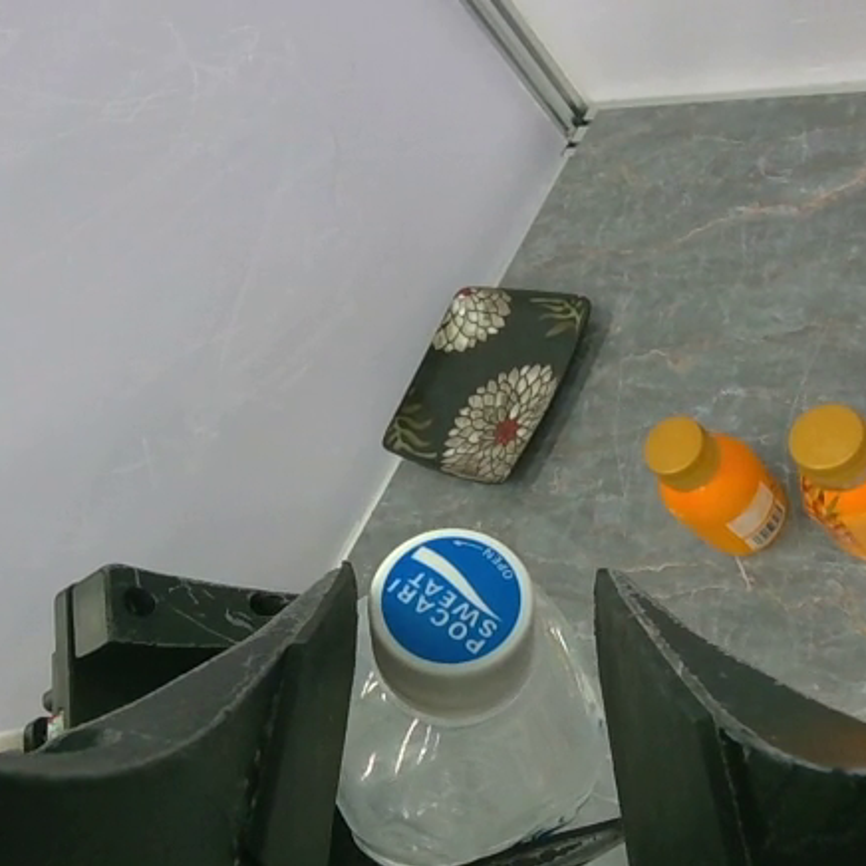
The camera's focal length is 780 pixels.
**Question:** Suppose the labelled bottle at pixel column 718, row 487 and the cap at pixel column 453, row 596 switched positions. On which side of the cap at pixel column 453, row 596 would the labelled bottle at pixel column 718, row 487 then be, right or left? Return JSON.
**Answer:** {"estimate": "left"}

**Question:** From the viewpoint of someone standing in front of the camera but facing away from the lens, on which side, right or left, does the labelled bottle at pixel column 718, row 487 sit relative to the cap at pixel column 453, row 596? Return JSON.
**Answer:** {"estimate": "right"}

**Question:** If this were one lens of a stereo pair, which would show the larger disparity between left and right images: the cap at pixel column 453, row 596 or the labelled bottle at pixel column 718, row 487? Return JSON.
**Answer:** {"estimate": "the cap"}

